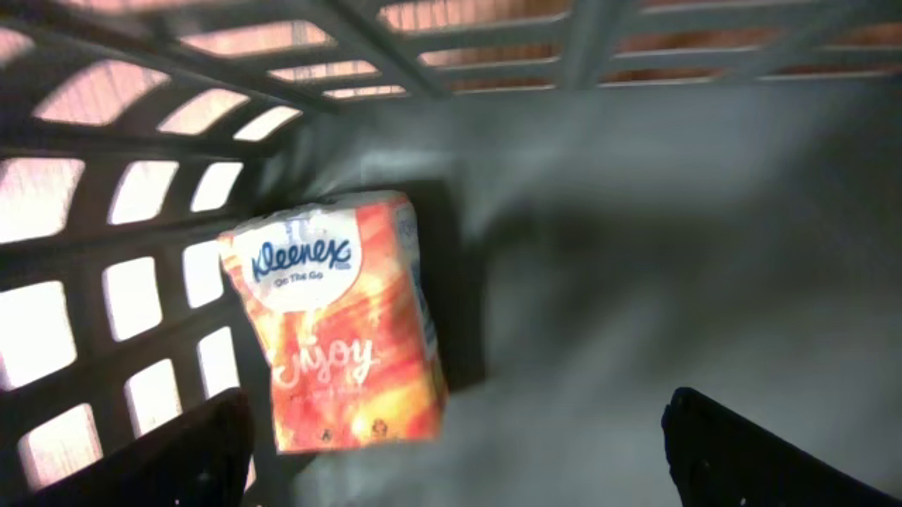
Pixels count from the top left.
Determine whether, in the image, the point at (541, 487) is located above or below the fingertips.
In the image, the point at (541, 487) is below the fingertips.
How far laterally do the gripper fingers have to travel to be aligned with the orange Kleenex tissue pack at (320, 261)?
Approximately 3.6 cm to the left.
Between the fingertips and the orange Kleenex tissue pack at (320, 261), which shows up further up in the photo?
The orange Kleenex tissue pack at (320, 261) is further up in the photo.
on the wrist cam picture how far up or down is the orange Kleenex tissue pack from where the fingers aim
Target offset 1.5 cm up.
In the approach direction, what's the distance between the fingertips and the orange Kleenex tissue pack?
About 4.1 cm.
